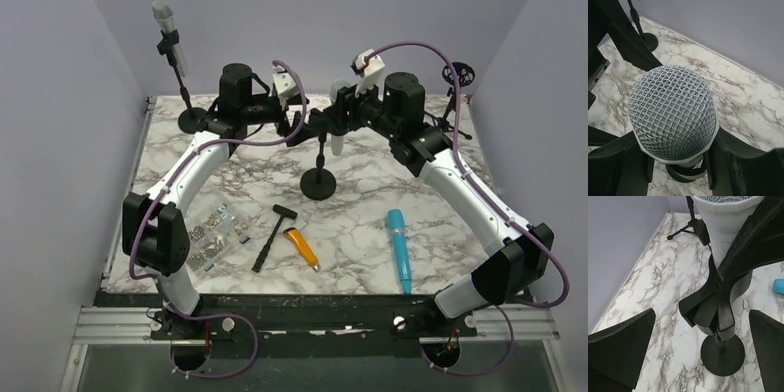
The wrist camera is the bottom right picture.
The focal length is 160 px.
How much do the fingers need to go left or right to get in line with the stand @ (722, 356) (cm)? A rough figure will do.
Looks like 4 cm to the right.
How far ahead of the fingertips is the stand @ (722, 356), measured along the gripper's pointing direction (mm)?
54 mm.
